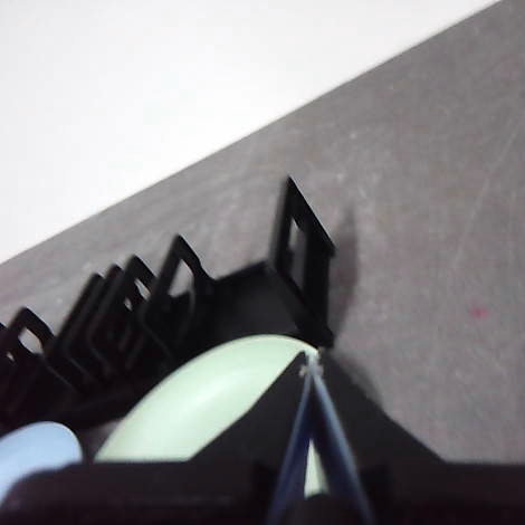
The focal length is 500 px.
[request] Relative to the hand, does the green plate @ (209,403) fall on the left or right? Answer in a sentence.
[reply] For alignment with the green plate @ (209,403), the direction of travel is left.
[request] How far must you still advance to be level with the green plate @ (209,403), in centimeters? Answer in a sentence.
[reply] In the pointing direction, the distance still to close between the jaws and the green plate @ (209,403) is 15.0 centimetres.
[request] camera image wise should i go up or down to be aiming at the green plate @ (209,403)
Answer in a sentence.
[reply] In image space, the end effector points at the green plate @ (209,403) after moving down.
